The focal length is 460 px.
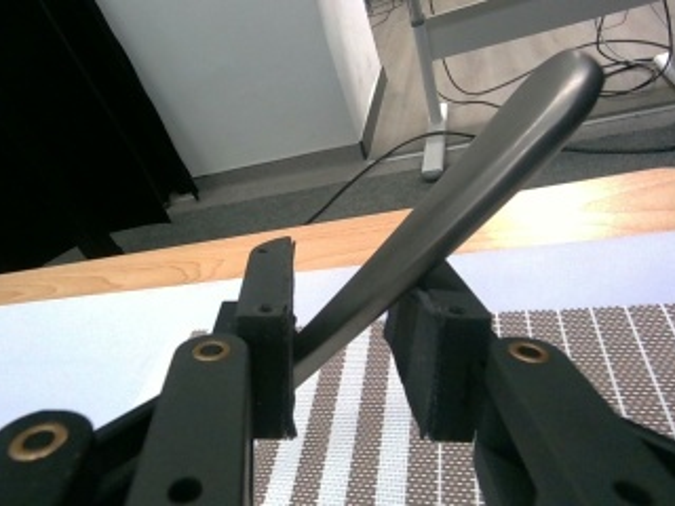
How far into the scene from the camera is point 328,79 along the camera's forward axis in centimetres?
163.4

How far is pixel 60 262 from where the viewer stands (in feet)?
5.199

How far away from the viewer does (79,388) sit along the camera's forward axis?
0.890ft

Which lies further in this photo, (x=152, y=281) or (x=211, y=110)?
(x=211, y=110)

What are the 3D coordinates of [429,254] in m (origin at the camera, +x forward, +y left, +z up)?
(0.081, -0.016, 0.000)

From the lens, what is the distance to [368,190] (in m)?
1.594

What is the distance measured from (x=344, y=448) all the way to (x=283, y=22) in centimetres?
159.2

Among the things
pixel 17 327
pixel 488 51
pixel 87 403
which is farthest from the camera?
pixel 488 51

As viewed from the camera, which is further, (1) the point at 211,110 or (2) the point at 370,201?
(1) the point at 211,110

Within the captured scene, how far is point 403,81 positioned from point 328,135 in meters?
0.705

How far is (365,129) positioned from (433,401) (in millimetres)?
1822

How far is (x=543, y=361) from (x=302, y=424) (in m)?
0.156

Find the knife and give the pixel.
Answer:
(448, 211)

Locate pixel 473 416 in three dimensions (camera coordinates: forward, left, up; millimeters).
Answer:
(80, -23, -28)

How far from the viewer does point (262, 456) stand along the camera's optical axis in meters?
0.200

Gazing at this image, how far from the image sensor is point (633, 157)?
1305 millimetres

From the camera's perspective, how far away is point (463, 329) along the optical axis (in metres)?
0.076

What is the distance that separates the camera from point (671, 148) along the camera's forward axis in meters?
1.277
